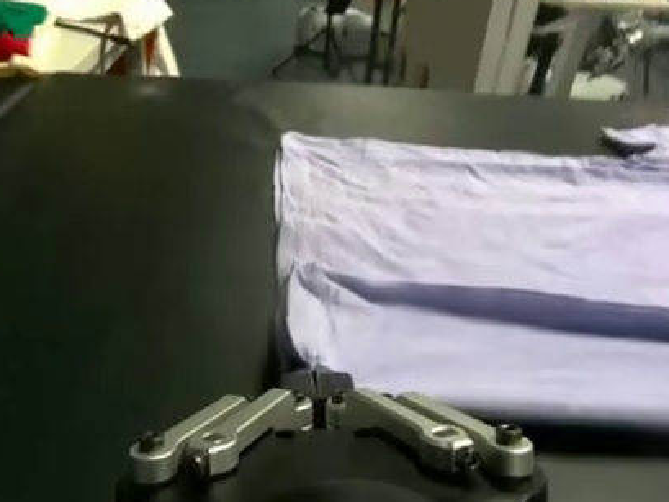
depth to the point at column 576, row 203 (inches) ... 16.7
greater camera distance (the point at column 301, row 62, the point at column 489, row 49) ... point at column 301, row 62
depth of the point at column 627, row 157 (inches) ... 20.6
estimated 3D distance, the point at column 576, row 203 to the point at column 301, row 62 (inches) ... 135.2
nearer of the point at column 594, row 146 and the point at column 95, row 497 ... point at column 95, row 497
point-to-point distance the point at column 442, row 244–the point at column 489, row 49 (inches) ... 43.8
